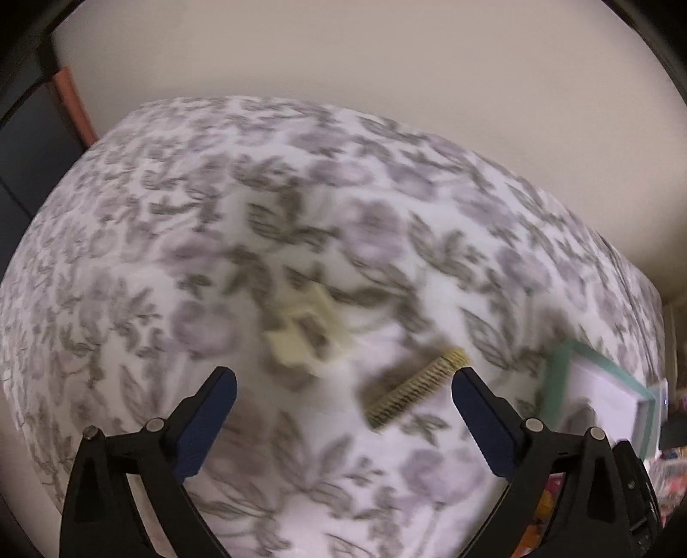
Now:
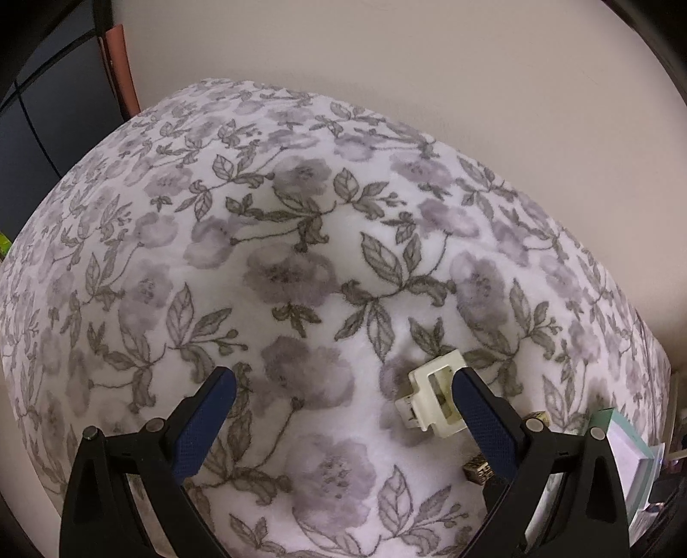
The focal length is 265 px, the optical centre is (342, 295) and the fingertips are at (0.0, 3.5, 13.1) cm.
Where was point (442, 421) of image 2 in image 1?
[315, 359]
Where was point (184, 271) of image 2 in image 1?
[120, 267]
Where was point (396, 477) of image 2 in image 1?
[285, 423]
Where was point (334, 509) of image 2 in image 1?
[234, 457]
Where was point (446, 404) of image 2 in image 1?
[325, 344]
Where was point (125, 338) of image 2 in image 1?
[84, 330]
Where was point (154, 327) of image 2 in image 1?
[101, 316]
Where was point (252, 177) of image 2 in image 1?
[169, 181]
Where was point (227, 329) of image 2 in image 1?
[147, 304]
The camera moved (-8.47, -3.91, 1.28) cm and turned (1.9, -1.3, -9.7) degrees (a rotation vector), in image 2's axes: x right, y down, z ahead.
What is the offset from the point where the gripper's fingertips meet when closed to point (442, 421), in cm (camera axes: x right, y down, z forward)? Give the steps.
Same point in image 1: (315, 359)
Lens distortion: too large to triangulate
Estimated depth ≈ 14.2 cm
Right of the camera ≈ 6.2 cm
Down from the camera ≈ 7.8 cm
Offset = (right, down, depth) - fingertips = (6.2, 7.8, 14.2) - (0.0, 3.5, 13.1) = (6.2, 4.3, 1.1) cm
Between the fingers? no
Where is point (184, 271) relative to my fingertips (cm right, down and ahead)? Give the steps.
Same point in image 1: (120, 267)
Lens distortion: too large to triangulate
Estimated depth ≈ 19.5 cm
Right of the camera ≈ -13.4 cm
Down from the camera ≈ -2.1 cm
Offset = (right, down, depth) - fingertips = (-13.4, -2.1, 19.5) - (0.0, 3.5, 13.1) = (-13.4, -5.6, 6.4) cm
Between the fingers? no
